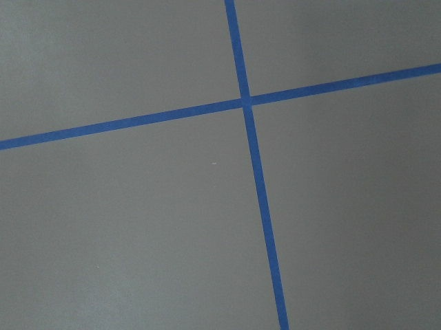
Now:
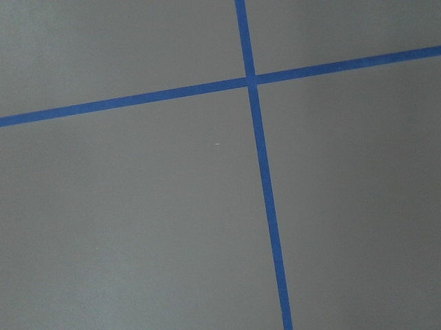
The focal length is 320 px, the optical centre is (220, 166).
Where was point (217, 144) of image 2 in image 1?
[214, 164]
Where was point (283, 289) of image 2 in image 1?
[282, 306]
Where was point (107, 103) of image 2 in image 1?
[105, 125]
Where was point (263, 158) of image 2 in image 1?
[259, 177]
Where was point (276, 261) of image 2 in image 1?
[274, 279]
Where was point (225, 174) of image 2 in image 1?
[222, 194]
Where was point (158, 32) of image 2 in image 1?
[155, 56]
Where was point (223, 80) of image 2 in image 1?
[219, 102]
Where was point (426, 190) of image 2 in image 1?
[422, 207]
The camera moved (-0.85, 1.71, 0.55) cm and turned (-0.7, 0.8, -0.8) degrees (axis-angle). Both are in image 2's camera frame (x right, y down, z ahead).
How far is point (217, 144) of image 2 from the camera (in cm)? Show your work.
Same point in image 1: (214, 164)
Lens distortion: small
Corrected for the turn = (214, 164) rotated by (0.7, -0.8, 0.8) degrees = (210, 160)
Disparity in y = 160 - 144 = 16 px
Pixels from centre = 160 - 166 = -6 px
Depth = (focal length * move down - pixels from centre * move ahead) / disparity = (320 * 1.71 - (-6) * 0.55) / 16 = (547.2 - (-3.3)) / 16 = 550.5 / 16 = 34.4 cm
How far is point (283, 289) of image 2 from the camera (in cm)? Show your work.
Same point in image 1: (282, 306)
Lens distortion: small
Corrected for the turn = (282, 306) rotated by (0.7, -0.8, 0.8) degrees = (275, 302)
Disparity in y = 302 - 289 = 13 px
Pixels from centre = 302 - 166 = 136 px
Depth = (focal length * move down - pixels from centre * move ahead) / disparity = (320 * 1.71 - 136 * 0.55) / 13 = (547.2 - 74.8) / 13 = 472.4 / 13 = 36.3 cm
